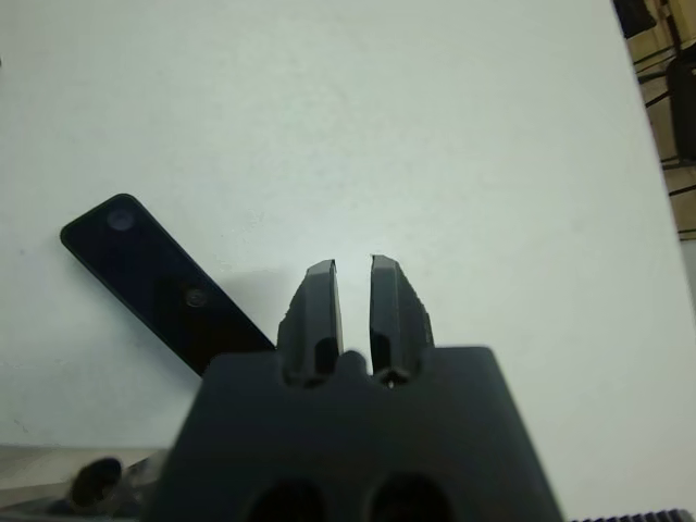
Question: So how far away from us is pixel 349,240 in this picture? I need it in m. Number only.
Answer: 0.176

Question: what is distance of pixel 308,103 to the camera
I need it in m. Number only.
Answer: 0.169

Question: Compute the depth of pixel 41,60 in camera coordinates. I need it in m. Number only.
Answer: 0.117

Question: More than 0.24 m between the camera and pixel 106,33?
Answer: No.

Question: Give me the direct distance from pixel 349,240 to pixel 560,433. I need it in m. Number only.
Answer: 0.235

Question: Which sits in front relative to the camera, pixel 560,433 or pixel 52,328?
Answer: pixel 52,328

Question: depth of pixel 542,74
I need it in m. Number only.
Answer: 0.274

